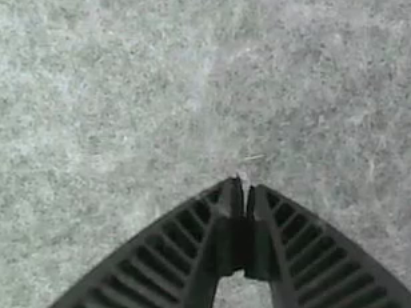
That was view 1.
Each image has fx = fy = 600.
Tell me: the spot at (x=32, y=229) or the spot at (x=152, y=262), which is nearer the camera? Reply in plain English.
the spot at (x=152, y=262)
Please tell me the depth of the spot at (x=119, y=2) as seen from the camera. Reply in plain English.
That's 17 centimeters.
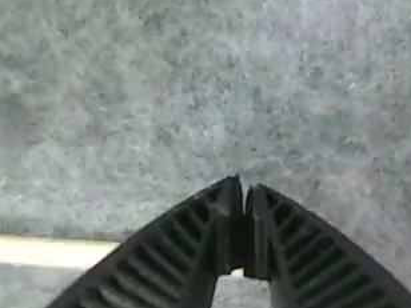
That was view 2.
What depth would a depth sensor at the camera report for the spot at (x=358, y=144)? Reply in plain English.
13 centimeters or so.
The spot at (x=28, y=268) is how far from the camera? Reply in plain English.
The spot at (x=28, y=268) sits about 15 centimeters away.
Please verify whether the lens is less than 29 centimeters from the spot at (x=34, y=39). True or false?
true
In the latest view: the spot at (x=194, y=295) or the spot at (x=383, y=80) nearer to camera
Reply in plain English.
The spot at (x=194, y=295) is closer to the camera.
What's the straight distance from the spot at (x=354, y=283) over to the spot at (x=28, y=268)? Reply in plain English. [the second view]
8 centimeters or so.
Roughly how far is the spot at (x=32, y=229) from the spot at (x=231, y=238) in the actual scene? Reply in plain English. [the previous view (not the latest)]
Close to 7 centimeters.
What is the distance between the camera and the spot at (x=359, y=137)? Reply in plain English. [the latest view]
Its depth is about 13 centimeters.
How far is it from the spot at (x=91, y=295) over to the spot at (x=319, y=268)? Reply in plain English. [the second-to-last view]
~4 centimeters
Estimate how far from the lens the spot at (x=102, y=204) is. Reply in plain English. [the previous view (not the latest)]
Around 17 centimeters.
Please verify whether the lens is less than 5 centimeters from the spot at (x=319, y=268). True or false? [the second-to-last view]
false
